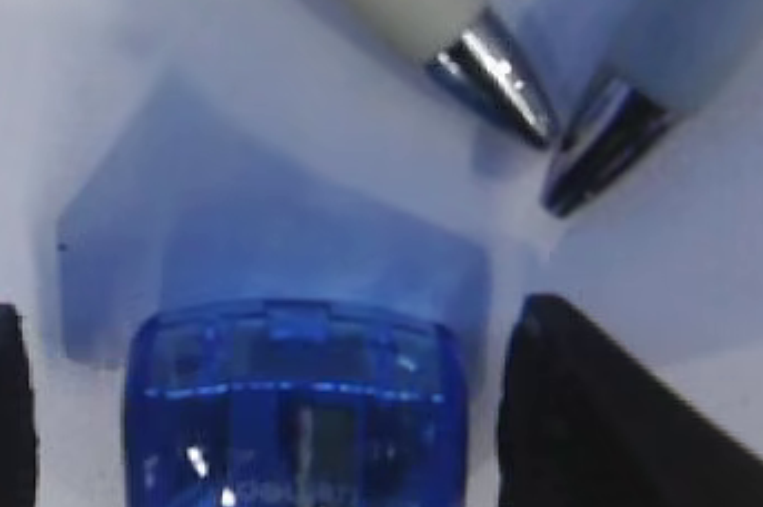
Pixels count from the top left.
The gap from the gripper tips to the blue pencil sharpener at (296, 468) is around 1.5 cm.
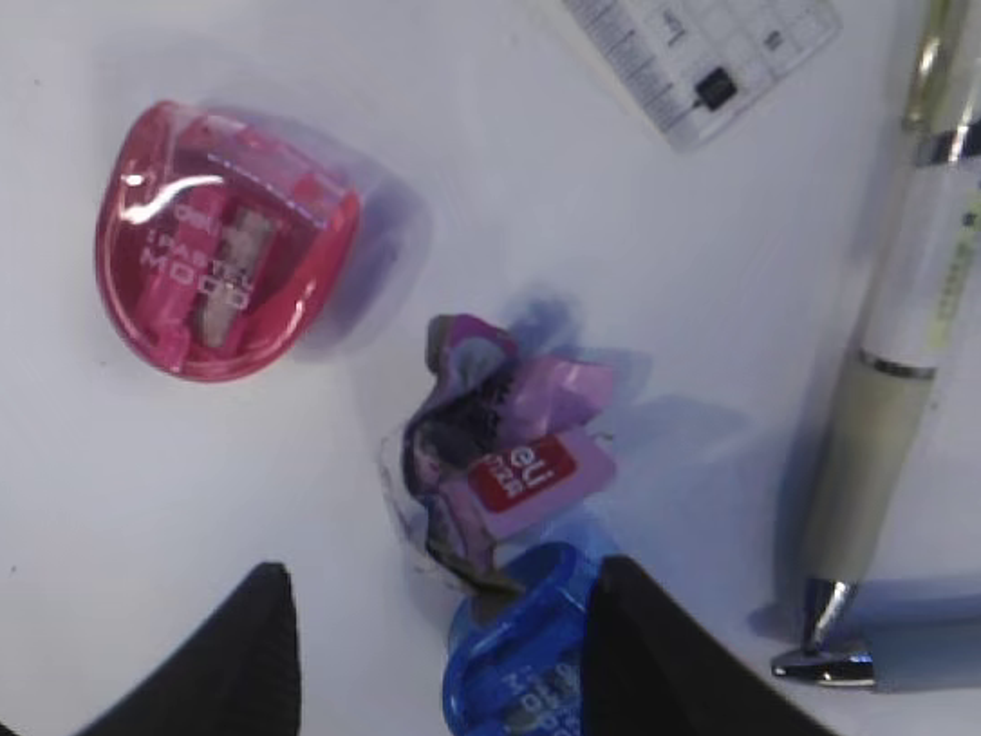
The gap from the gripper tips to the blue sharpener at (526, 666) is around 4.4 cm.
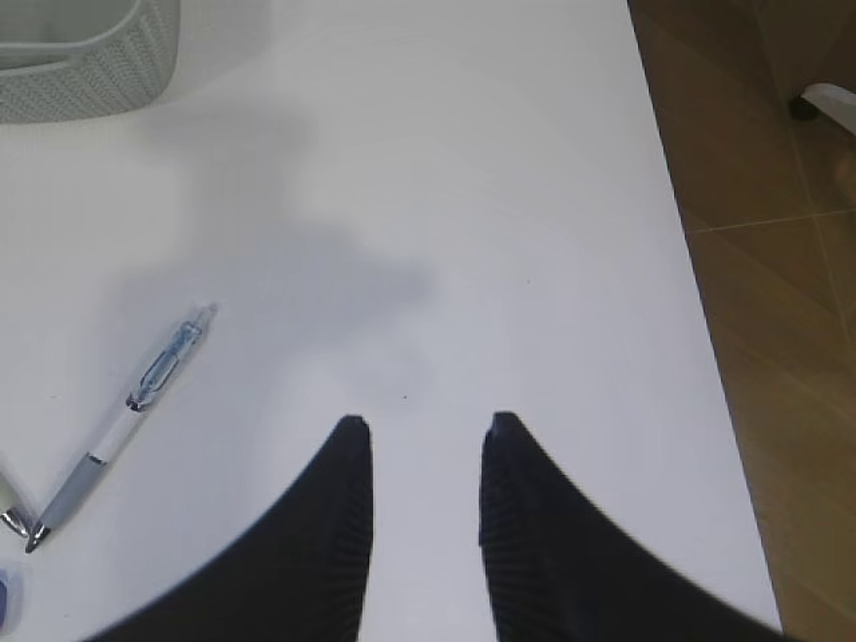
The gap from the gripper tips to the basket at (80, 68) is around 29.7 cm.
